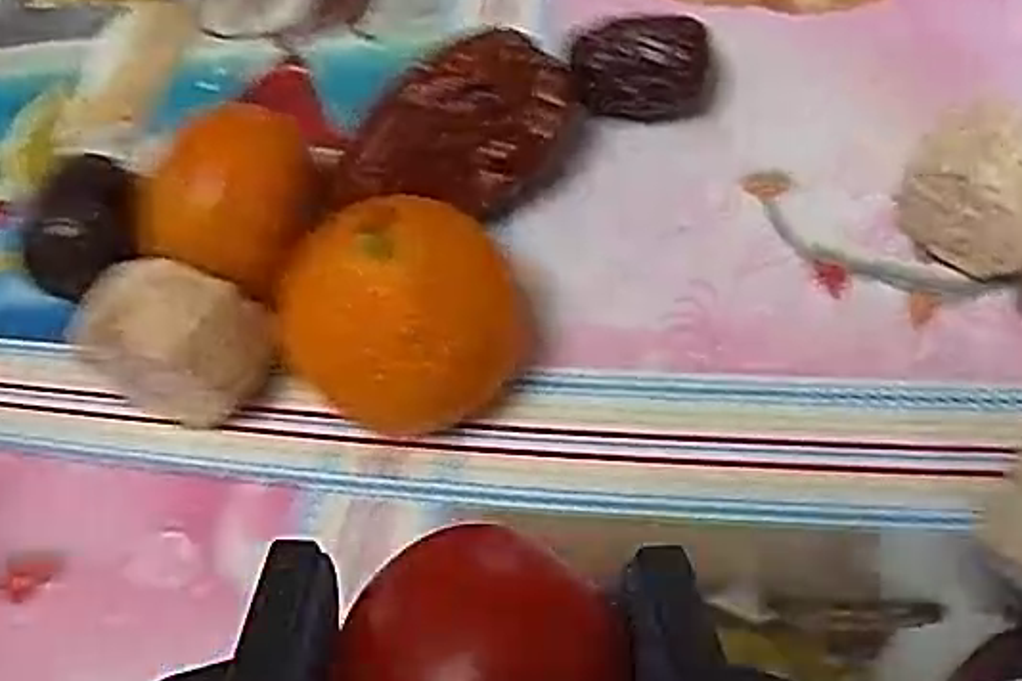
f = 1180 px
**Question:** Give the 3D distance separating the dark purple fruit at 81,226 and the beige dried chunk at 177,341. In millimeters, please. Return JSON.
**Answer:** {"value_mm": 41}

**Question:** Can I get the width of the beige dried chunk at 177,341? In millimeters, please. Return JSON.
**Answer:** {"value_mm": 30}

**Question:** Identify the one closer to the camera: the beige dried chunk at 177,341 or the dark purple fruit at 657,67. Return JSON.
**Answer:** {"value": "beige dried chunk"}

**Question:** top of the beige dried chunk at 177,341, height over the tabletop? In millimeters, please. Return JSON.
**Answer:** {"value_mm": 26}

